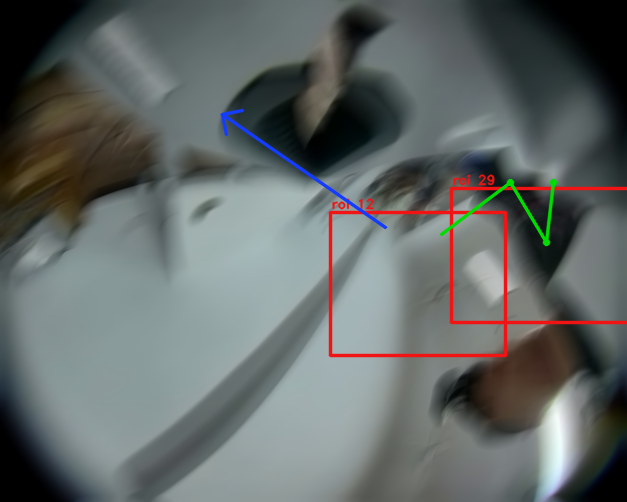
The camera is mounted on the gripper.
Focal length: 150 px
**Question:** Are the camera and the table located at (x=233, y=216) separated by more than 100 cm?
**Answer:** No

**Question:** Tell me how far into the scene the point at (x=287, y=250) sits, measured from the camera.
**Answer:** About 120.7 cm from the camera.

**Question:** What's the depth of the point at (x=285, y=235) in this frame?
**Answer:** Close to 127.2 cm.

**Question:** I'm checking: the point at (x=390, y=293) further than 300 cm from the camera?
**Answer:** No

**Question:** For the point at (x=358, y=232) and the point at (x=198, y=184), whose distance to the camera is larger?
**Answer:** The point at (x=358, y=232) is the more distant one.

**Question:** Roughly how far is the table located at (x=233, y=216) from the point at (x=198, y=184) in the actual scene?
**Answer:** approx 23.8 cm

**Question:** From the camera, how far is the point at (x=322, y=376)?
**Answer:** I'd estimate 72.8 cm.

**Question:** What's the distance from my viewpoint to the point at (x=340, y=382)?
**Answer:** The camera is 78.4 cm from the point at (x=340, y=382).

